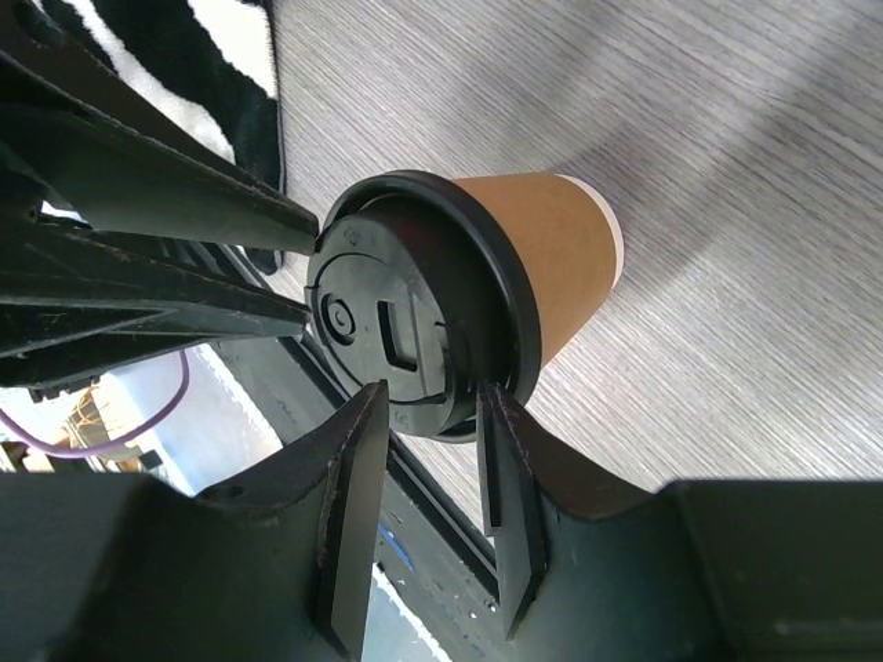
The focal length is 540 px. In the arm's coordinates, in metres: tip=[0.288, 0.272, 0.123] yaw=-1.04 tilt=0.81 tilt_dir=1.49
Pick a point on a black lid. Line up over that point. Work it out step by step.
Black lid: at (424, 309)
Going straight down, the gripper lands at: (437, 393)
Gap right in the image ≈ -0.004 m
Gap up in the image ≈ 0.024 m
Image right, in the arm's axes = (cos(yaw), sin(yaw)) = (cos(-1.04), sin(-1.04)) = (0.506, -0.862)
Image up, in the arm's axes = (-sin(yaw), cos(yaw)) = (0.862, 0.506)
Move = gap right * image right + gap up * image up = -0.004 * (0.506, -0.862) + 0.024 * (0.862, 0.506) = (0.019, 0.016) m
Goal = tip + move = (0.288, 0.272) + (0.019, 0.016) = (0.307, 0.288) m
Distance to move = sqrt(0.019^2 + 0.016^2) = 0.025 m
Lined up before moving (within 0.02 m)? 0.025 >= 0.02, so no
